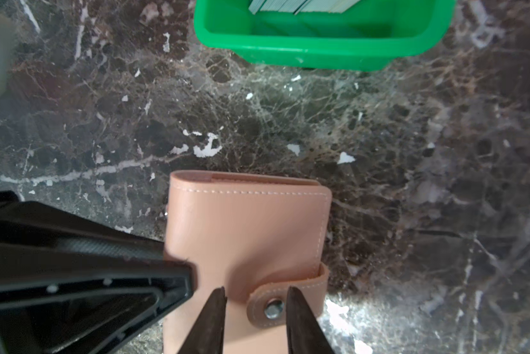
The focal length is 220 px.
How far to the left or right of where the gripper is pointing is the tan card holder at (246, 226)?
0.2 cm to the left

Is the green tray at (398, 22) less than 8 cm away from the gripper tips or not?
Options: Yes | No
No

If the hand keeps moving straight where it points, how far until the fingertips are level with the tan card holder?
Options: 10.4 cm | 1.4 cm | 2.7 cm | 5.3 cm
1.4 cm

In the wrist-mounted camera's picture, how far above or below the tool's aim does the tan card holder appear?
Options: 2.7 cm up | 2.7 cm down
2.7 cm up

